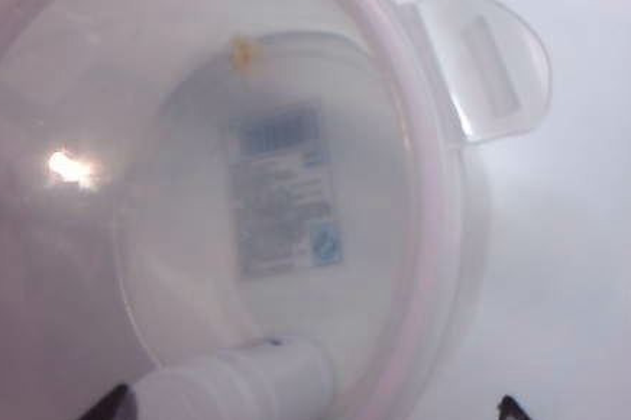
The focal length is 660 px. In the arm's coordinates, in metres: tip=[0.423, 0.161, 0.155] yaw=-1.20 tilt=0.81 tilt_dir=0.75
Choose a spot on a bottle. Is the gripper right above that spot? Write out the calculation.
Bottle: pixel (230, 406)
Spot straight below the gripper: (403, 358)
Error right in the picture ≈ -0.050 m
Error up in the picture ≈ -0.016 m
Picture right, in the arm's axes = (cos(yaw), sin(yaw)) = (cos(-1.20), sin(-1.20)) = (0.362, -0.932)
Picture up, in the arm's axes = (-sin(yaw), cos(yaw)) = (0.932, 0.362)
Move = error right × picture right + error up × picture up = -0.050 × (0.362, -0.932) + (-0.016) × (0.932, 0.362) = (-0.033, 0.041) m
Target = tip + move = (0.423, 0.161) + (-0.033, 0.041) = (0.390, 0.202) m
Distance to move = √((-0.033)² + 0.041²) = 0.053 m
Lined up (within 0.02 m)? 0.053 ≥ 0.02, so no
